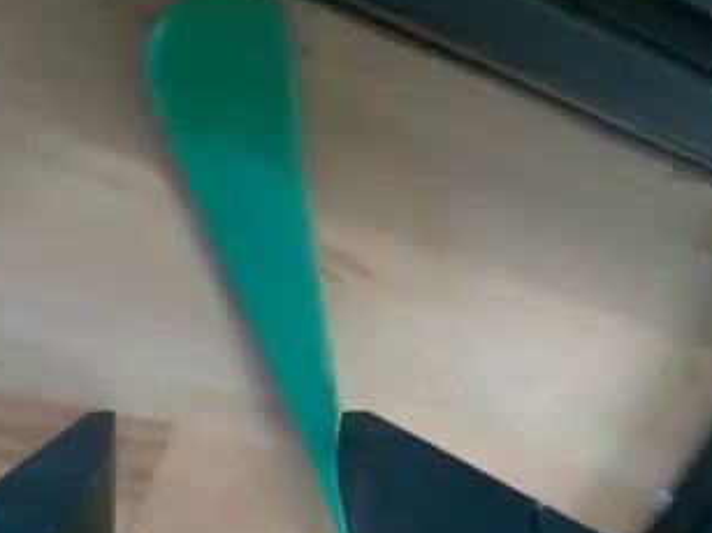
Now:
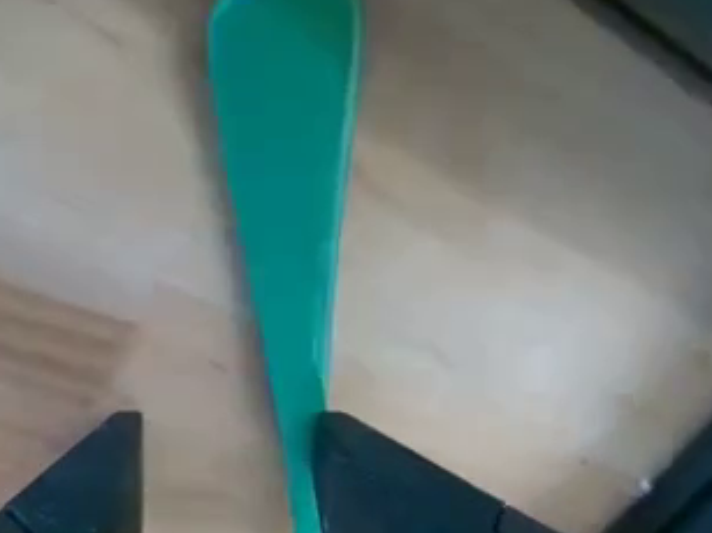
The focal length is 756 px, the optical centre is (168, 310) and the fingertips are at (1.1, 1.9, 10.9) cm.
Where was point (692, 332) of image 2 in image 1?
[676, 350]
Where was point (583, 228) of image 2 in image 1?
[554, 274]
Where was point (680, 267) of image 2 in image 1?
[652, 294]
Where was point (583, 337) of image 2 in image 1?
[575, 369]
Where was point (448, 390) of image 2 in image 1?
[461, 433]
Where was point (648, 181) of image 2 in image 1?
[604, 224]
